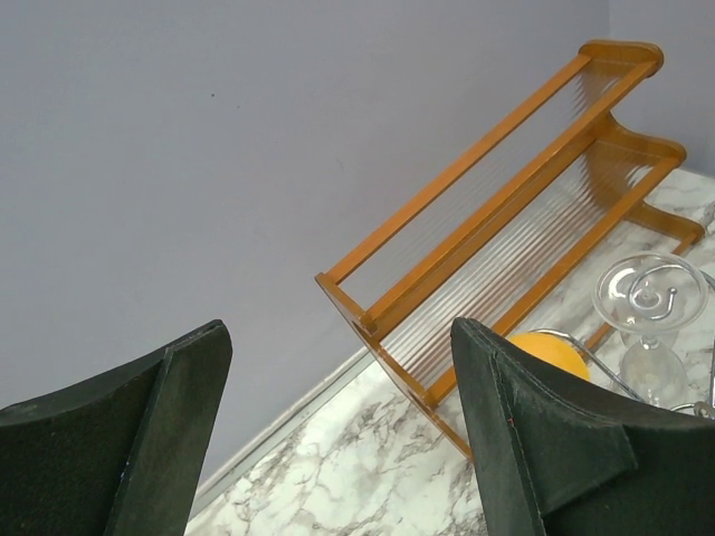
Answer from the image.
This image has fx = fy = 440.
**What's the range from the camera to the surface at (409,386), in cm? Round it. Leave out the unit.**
52

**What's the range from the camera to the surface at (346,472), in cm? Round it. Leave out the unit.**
67

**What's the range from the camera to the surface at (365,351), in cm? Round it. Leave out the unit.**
80

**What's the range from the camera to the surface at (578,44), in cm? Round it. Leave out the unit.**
73

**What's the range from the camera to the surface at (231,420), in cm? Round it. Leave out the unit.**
73

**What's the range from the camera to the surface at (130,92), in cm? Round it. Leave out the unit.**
44

